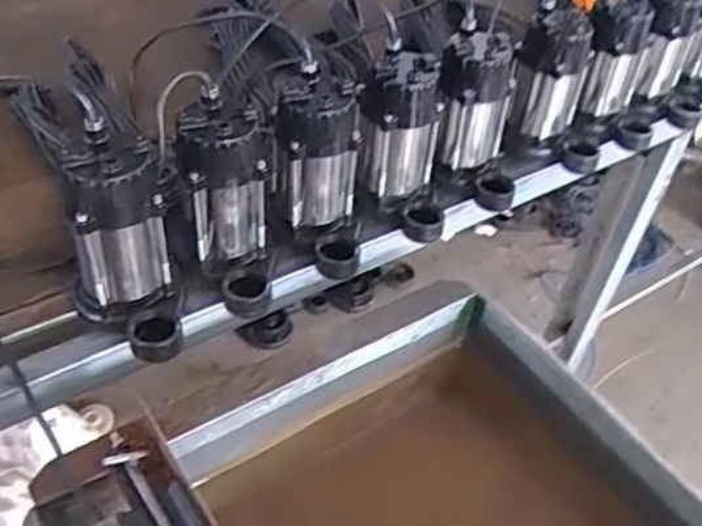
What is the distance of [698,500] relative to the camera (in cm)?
76.3

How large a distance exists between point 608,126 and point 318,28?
0.52 m

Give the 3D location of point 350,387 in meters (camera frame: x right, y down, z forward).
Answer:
(-0.001, 0.149, 0.884)

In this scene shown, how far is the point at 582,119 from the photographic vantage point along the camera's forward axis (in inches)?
45.44

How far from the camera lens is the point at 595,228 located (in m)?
1.50

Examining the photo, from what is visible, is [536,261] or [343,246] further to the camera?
[536,261]

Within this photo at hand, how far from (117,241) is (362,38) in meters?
0.59

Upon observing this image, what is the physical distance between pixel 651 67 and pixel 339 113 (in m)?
0.61

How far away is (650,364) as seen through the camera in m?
1.85

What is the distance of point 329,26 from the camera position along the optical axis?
129.9cm

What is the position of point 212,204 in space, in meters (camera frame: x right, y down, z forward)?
(-0.150, -0.063, 0.806)

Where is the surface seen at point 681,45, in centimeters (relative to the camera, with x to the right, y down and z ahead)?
(51.0, -33.6, 114.3)

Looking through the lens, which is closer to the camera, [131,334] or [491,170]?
[131,334]

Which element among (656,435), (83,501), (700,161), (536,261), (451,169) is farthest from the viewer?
(700,161)

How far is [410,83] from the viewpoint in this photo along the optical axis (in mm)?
860

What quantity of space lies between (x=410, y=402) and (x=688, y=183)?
1786 mm

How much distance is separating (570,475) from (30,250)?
67.3 cm

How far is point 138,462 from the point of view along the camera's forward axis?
0.69m

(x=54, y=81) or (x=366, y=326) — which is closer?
(x=366, y=326)

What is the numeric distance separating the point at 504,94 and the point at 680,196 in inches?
67.22

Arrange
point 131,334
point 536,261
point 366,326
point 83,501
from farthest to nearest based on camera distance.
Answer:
point 536,261 > point 366,326 > point 131,334 > point 83,501

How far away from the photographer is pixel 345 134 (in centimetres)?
83.5

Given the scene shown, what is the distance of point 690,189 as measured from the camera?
238.7cm
